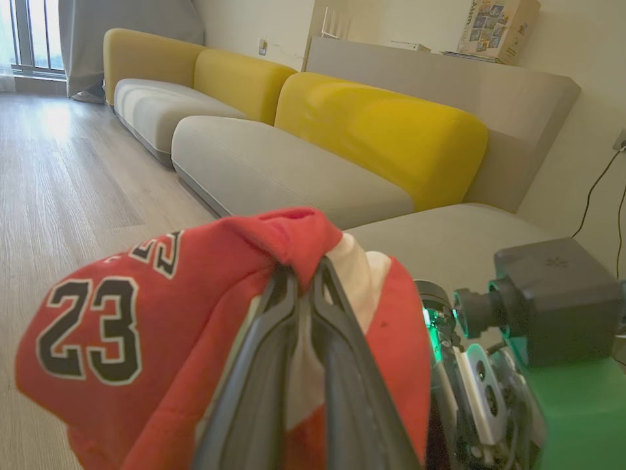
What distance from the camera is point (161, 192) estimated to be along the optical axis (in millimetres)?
1525

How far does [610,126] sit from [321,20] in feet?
5.578

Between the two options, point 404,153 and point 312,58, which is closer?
point 404,153

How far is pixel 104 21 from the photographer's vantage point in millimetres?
2575

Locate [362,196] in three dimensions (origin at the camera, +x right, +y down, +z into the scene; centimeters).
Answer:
(16.3, -12.6, 105.0)

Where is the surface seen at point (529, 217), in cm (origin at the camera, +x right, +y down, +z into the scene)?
(98.9, -7.9, 143.9)

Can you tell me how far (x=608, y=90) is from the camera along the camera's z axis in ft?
3.859

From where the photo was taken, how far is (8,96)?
2.478 m

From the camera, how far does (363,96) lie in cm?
145.6

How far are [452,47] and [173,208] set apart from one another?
1.646 meters

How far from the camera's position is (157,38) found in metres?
2.399

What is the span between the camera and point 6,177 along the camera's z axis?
133.9cm

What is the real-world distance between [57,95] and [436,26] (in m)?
3.168

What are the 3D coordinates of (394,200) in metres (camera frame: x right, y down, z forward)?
(0.298, -0.126, 1.167)

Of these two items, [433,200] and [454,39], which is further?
[454,39]

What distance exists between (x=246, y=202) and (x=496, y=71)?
114.0 cm

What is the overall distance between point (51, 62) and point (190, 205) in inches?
104.95

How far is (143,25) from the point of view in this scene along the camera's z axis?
2749mm

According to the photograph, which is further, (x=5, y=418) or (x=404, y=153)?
(x=404, y=153)

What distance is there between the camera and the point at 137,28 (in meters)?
2.727

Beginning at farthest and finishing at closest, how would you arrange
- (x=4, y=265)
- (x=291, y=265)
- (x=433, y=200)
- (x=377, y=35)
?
(x=377, y=35), (x=433, y=200), (x=4, y=265), (x=291, y=265)

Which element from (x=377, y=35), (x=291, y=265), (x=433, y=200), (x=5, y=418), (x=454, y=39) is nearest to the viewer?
(x=291, y=265)

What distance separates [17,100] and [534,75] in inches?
136.40
